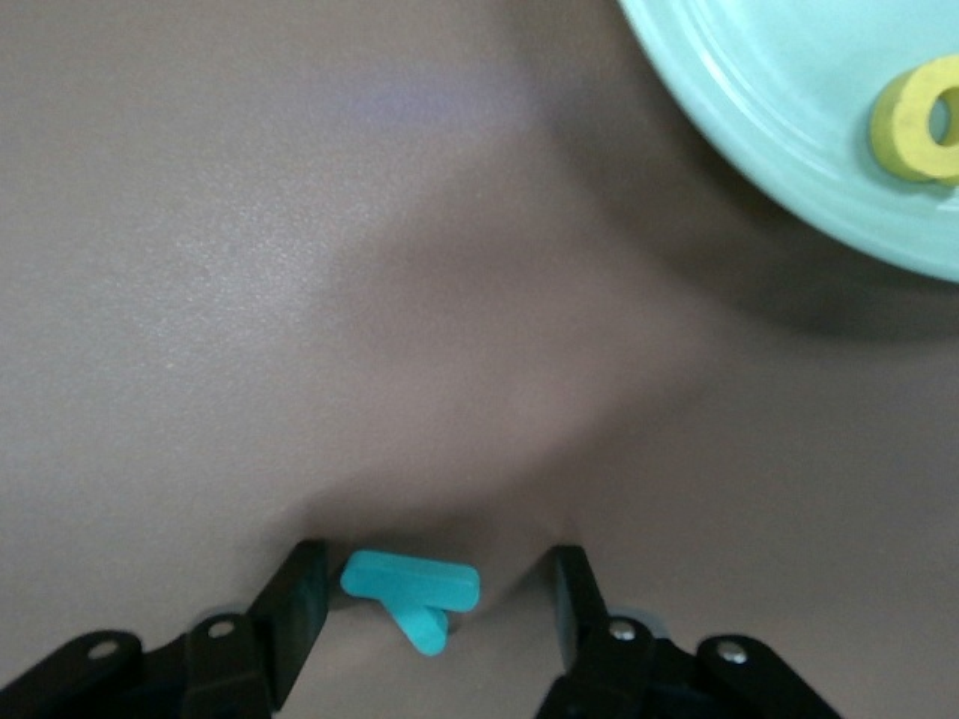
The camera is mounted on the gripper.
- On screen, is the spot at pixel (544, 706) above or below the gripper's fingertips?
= below
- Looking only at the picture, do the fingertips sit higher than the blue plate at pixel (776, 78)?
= no
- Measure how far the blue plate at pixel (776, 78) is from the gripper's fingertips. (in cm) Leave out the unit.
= 14.7
